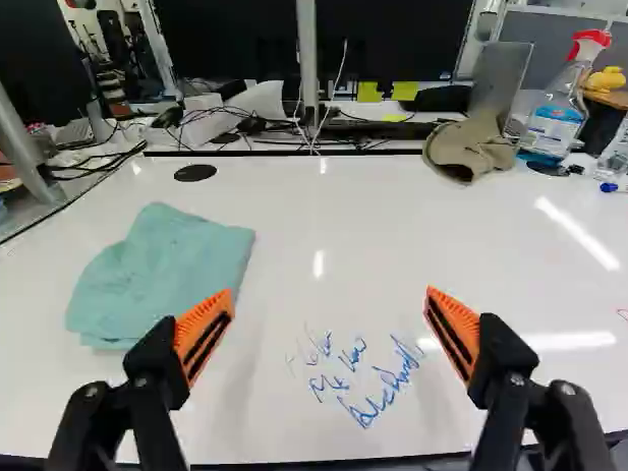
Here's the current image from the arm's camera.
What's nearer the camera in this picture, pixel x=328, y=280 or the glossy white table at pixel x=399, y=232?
Pixel x=328, y=280.
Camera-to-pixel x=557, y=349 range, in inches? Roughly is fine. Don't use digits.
Nine inches.
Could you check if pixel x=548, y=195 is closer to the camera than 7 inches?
No.
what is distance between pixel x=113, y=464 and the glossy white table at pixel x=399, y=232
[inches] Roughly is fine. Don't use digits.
Fourteen inches.
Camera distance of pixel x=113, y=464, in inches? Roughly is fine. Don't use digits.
Four inches.
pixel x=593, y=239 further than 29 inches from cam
No.
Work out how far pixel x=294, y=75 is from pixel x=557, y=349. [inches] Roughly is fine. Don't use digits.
Twenty-nine inches.
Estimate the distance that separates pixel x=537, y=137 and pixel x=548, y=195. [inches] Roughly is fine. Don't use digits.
Seven inches.
